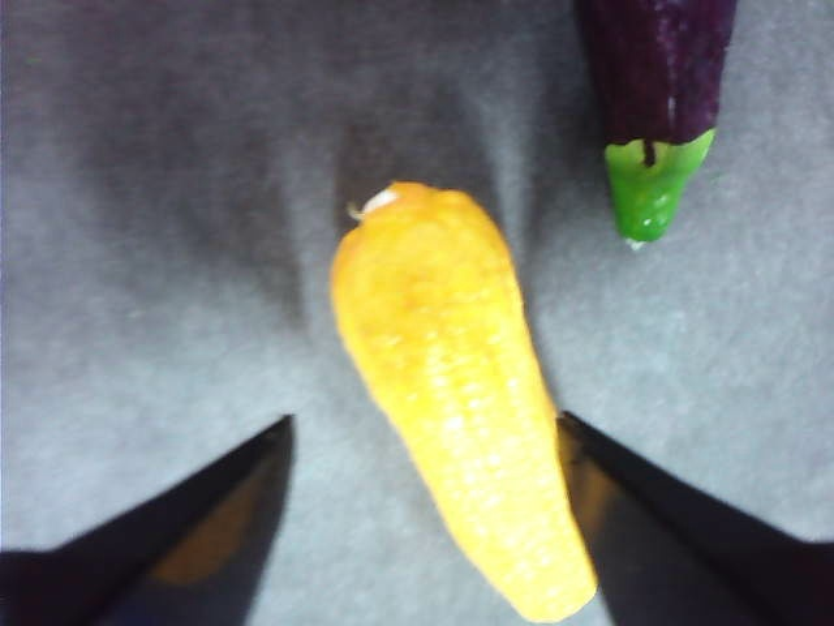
Operator: in the frame, does the purple eggplant sit left or right of the yellow corn?
Robot: right
Operator: In the camera image, is the yellow corn up or down from the purple eggplant?
Robot: down
